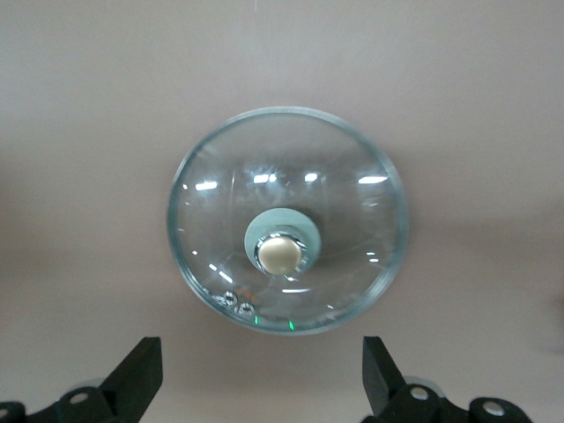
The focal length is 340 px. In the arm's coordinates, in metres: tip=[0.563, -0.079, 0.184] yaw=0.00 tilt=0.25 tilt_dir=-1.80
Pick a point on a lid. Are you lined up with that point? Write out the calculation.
Lid: pixel (286, 224)
Going straight down, the gripper lands at: (281, 238)
Offset right in the image: about 0.004 m
Offset up in the image: about 0.008 m
Image right, in the arm's axes = (cos(yaw), sin(yaw)) = (cos(0.00), sin(0.00)) = (1.000, 0.000)
Image up, in the arm's axes = (-sin(yaw), cos(yaw)) = (0.000, 1.000)
Move = offset right * image right + offset up * image up = 0.004 * (1.000, 0.000) + 0.008 * (0.000, 1.000) = (0.004, 0.008) m
Goal = tip + move = (0.563, -0.079) + (0.004, 0.008) = (0.567, -0.071) m
Length of the move = sqrt(0.004^2 + 0.008^2) = 0.009 m
Lined up (within 0.02 m)? 0.009 < 0.02, so yes
